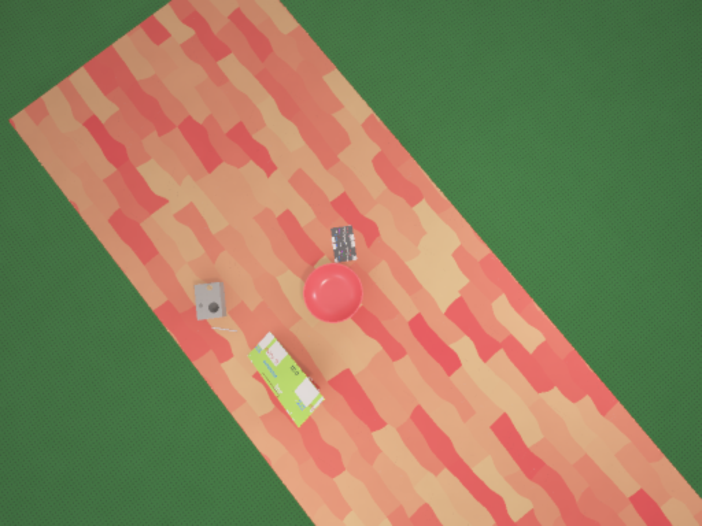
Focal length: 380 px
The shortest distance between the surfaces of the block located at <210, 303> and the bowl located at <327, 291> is 19.3 cm.
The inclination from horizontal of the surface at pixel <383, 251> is 0°.
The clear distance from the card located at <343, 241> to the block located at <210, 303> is 27.4 cm.
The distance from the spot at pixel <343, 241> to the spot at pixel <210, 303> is 34.4 cm.
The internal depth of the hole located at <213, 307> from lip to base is 2.6 cm.
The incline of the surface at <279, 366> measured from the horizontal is 31°.
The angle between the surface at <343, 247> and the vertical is 90°.
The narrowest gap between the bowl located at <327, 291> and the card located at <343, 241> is 2.4 cm.
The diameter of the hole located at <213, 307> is 2.5 cm.
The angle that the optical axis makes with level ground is 85°.
